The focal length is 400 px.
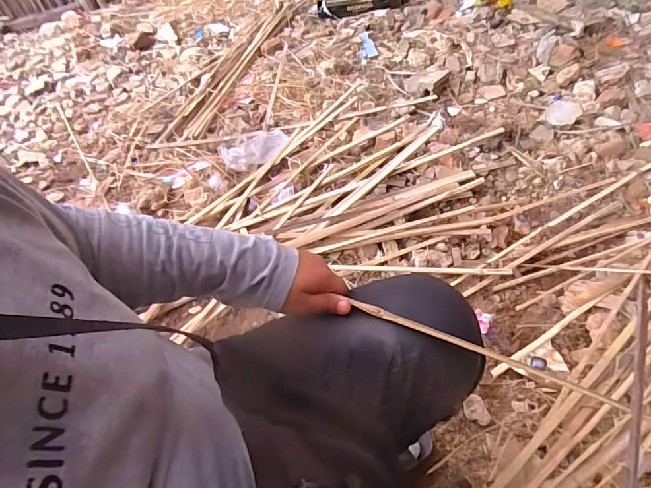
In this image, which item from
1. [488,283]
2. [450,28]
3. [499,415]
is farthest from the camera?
[450,28]

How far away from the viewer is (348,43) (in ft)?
5.147

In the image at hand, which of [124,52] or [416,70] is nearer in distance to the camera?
[416,70]

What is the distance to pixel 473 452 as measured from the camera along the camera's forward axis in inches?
28.62

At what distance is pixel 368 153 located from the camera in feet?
3.791

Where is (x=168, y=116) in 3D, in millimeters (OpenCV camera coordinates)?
(-508, -414, 1305)

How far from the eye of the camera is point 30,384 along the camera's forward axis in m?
0.207

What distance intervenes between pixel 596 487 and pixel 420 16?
1.651 m

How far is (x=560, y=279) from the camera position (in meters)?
0.915

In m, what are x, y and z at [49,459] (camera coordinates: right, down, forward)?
(-0.136, 0.106, 0.199)

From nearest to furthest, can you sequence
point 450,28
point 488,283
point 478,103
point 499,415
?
point 499,415 → point 488,283 → point 478,103 → point 450,28

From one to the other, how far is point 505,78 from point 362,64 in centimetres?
50.0

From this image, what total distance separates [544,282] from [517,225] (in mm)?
175

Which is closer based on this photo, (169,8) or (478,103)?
(478,103)

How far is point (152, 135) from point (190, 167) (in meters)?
0.236

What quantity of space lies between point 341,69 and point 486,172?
66.9 centimetres

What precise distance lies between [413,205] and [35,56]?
5.644 feet

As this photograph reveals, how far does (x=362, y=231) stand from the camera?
96.5 cm

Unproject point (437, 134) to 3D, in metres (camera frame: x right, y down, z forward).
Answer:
(0.328, -0.322, 1.179)

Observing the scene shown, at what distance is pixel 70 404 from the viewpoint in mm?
219

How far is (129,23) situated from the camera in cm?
180.3

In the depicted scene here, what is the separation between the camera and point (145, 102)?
1.384 metres

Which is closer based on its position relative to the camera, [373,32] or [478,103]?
[478,103]
